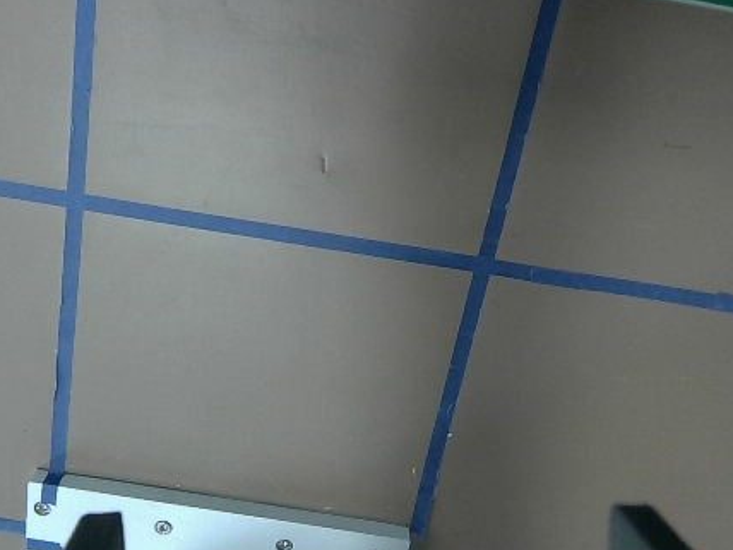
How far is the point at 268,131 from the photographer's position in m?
0.434

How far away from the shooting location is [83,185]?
0.441 m

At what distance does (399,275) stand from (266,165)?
102 mm

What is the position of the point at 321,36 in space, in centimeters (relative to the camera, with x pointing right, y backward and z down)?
(-2.4, -41.6, -12.7)

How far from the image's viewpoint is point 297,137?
436 millimetres

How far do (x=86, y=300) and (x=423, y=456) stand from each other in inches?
9.19

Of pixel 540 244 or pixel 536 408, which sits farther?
pixel 536 408

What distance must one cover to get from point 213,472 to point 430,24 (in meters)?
0.310

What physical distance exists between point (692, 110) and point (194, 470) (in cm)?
36.9

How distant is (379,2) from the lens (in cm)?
41.0

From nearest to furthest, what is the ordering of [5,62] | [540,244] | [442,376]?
[5,62]
[540,244]
[442,376]

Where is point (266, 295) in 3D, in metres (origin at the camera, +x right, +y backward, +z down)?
(-0.060, -0.472, 0.012)

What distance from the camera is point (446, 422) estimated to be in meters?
0.509

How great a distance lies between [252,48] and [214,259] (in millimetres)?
124

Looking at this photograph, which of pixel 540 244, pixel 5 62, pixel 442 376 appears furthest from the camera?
pixel 442 376

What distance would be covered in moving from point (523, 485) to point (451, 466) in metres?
0.049

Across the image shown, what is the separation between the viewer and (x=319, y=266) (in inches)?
18.33

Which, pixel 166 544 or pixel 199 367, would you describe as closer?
pixel 199 367

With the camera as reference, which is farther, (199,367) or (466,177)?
(199,367)

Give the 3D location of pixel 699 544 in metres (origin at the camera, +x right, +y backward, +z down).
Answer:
(0.219, -0.550, 0.177)

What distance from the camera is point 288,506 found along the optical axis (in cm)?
52.9

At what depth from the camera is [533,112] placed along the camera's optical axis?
0.436 meters

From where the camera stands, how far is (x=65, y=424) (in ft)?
1.642
